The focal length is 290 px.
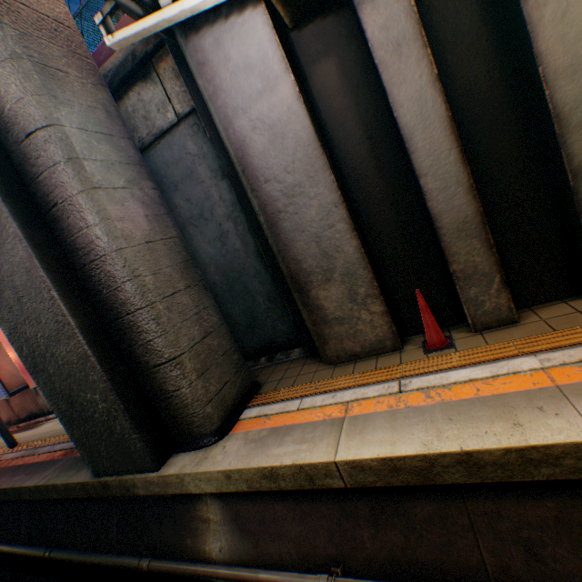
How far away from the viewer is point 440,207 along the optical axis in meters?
3.57

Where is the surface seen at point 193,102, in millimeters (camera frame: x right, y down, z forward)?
(-1585, -3060, 4719)

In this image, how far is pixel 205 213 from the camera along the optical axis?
5660 millimetres

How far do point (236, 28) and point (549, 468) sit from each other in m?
5.59

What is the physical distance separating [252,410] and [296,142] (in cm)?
392

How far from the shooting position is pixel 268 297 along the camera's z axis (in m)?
5.76

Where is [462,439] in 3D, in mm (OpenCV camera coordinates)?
(1446, 1254, 2455)

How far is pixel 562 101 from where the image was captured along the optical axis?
2.95 meters

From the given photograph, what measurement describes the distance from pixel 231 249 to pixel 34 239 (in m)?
2.92

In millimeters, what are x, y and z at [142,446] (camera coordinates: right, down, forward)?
(-2021, 2120, 3955)

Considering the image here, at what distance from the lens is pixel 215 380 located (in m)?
4.38

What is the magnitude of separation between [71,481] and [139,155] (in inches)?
215

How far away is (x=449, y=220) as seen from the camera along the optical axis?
3576 mm

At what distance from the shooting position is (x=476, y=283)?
3.68 meters

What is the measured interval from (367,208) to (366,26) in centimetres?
203

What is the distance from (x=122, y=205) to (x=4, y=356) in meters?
10.1

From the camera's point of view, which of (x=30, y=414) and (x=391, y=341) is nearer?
(x=391, y=341)

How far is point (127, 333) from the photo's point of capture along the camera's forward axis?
394cm

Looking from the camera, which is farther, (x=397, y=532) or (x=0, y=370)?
(x=0, y=370)

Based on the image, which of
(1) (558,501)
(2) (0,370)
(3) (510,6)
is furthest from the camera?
(2) (0,370)

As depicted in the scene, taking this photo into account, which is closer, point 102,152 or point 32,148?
point 32,148

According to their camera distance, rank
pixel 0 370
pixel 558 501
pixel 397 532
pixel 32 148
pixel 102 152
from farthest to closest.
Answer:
pixel 0 370, pixel 102 152, pixel 32 148, pixel 397 532, pixel 558 501

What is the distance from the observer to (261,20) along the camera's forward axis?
11.8ft
